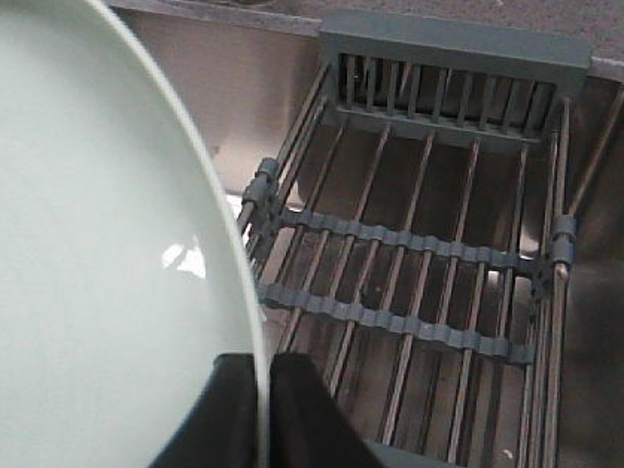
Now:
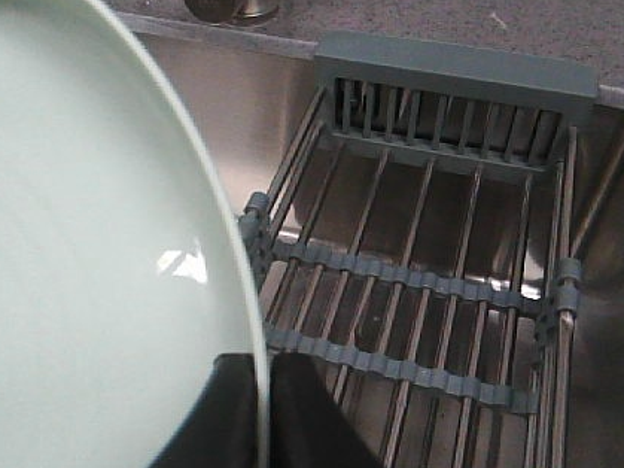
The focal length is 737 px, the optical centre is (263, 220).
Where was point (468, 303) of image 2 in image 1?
[468, 264]
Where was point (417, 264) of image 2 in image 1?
[419, 229]
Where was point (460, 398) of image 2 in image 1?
[461, 350]
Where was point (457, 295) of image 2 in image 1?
[458, 257]
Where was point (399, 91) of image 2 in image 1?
[401, 66]
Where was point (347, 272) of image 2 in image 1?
[352, 236]
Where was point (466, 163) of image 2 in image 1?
[465, 135]
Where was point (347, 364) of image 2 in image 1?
[353, 320]
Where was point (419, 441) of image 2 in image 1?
[422, 390]
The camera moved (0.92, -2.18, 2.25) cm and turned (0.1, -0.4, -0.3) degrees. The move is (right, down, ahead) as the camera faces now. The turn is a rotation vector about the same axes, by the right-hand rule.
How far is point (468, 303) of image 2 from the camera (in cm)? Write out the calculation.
Match in image 1: (468, 264)
Lens distortion: small
Without the rotation = (468, 264) rotated by (-0.1, 0.4, 0.3) degrees = (473, 266)
Disparity in y = 266 - 303 = -37 px
Pixels from centre = 266 - 220 = 46 px
Depth = (focal length × move down - pixels from centre × move ahead) / disparity = (737 × (-2.18) - 46 × 2.25) / (-37) = (-1606.66 - 103.5) / (-37) = -1710.16 / (-37) = 46.2 cm
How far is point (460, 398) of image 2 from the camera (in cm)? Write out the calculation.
Match in image 1: (461, 350)
Lens distortion: small
Without the rotation = (461, 350) rotated by (-0.1, 0.4, 0.3) degrees = (466, 353)
Disparity in y = 353 - 398 = -45 px
Pixels from centre = 353 - 220 = 133 px
Depth = (focal length × move down - pixels from centre × move ahead) / disparity = (737 × (-2.18) - 133 × 2.25) / (-45) = (-1606.66 - 299.25) / (-45) = -1905.91 / (-45) = 42.4 cm
